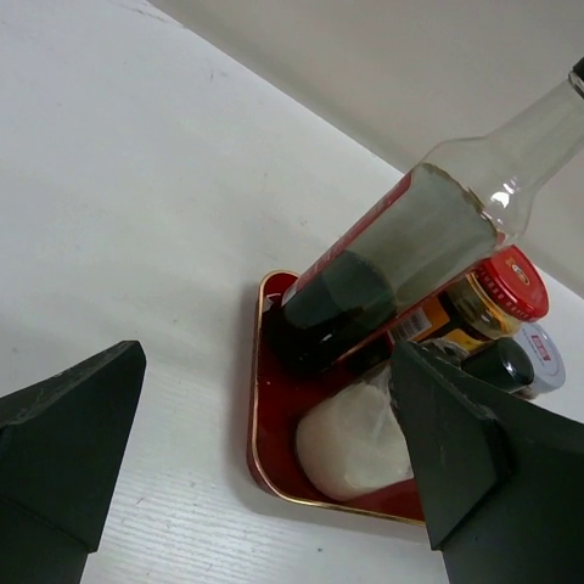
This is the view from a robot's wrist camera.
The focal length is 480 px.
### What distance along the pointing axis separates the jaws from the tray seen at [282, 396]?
69 mm ahead.

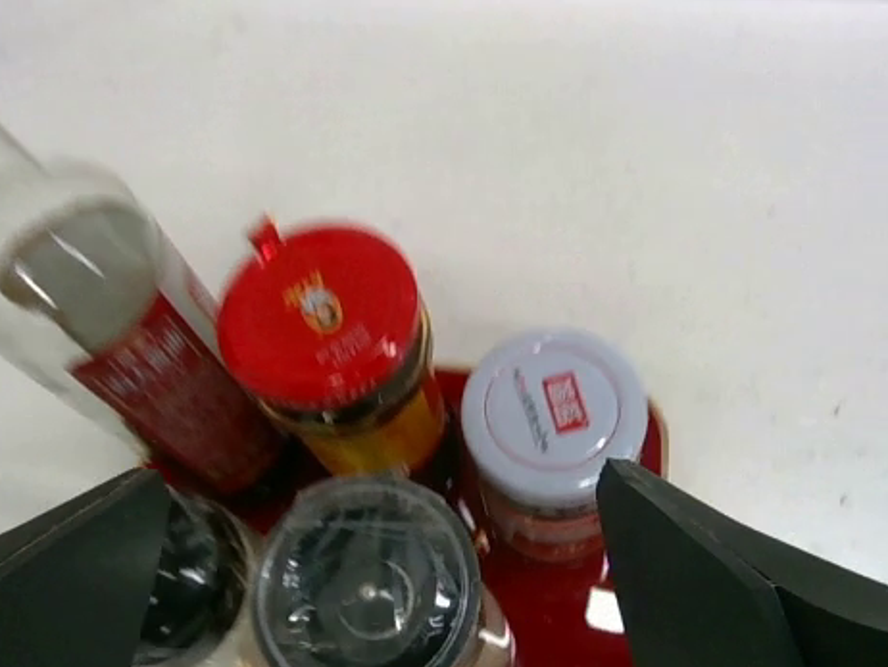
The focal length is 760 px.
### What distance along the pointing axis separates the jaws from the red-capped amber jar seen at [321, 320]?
84 mm ahead.

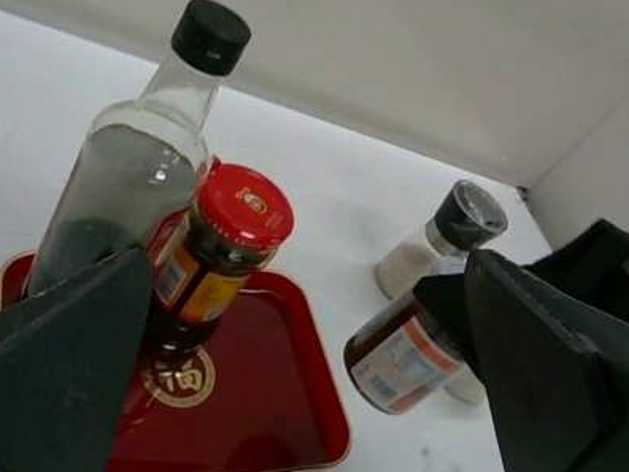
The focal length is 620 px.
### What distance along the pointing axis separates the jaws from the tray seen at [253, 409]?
81 mm ahead.

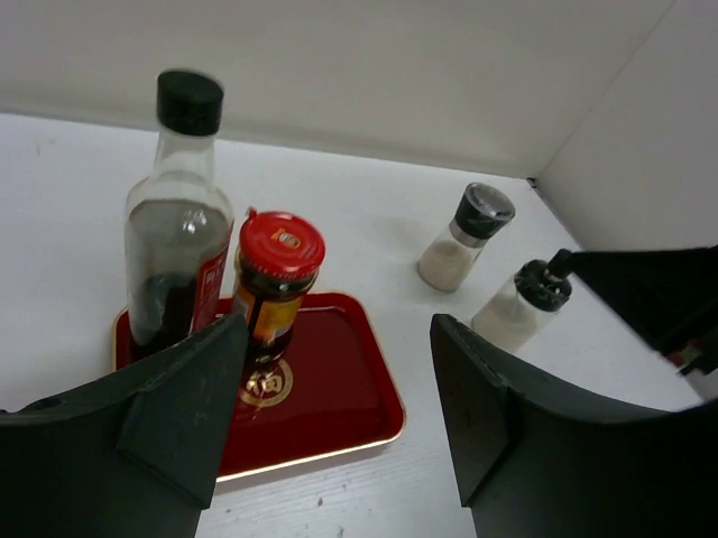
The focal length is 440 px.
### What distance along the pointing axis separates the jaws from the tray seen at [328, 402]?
83 mm ahead.

